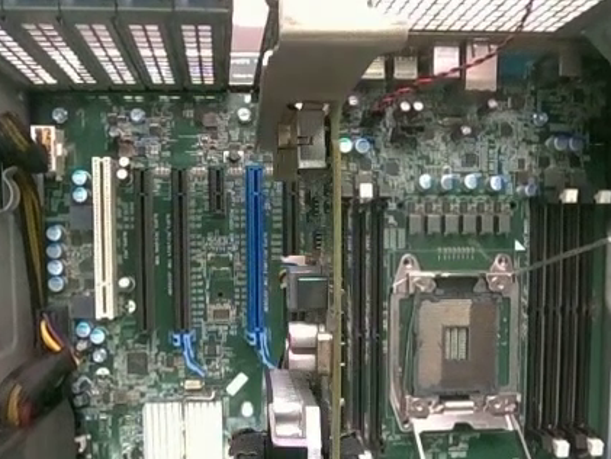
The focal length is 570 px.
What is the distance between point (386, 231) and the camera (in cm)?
32.9

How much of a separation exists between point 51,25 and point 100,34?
0.062ft

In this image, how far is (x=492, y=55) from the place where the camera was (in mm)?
306

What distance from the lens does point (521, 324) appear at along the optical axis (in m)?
0.339

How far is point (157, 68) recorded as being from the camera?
276mm

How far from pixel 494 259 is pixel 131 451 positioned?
0.766 feet

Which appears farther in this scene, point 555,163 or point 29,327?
point 555,163

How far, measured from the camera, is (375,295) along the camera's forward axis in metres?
0.325

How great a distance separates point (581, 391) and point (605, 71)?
185 millimetres

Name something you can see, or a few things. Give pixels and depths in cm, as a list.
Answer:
- gpu [308, 435]: 12.2 cm
- silver processor socket [452, 346]: 33.2 cm

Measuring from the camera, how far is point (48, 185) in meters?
0.303

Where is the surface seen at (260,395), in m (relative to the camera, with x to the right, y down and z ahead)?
(-0.025, 0.094, 0.315)

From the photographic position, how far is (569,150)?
34.6 cm

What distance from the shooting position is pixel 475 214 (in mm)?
335

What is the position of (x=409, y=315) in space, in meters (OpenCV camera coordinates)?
(0.059, 0.050, 0.328)

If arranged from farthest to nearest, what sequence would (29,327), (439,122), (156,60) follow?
(439,122) → (29,327) → (156,60)

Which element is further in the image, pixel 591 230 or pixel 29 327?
pixel 591 230

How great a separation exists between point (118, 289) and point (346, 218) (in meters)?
0.131
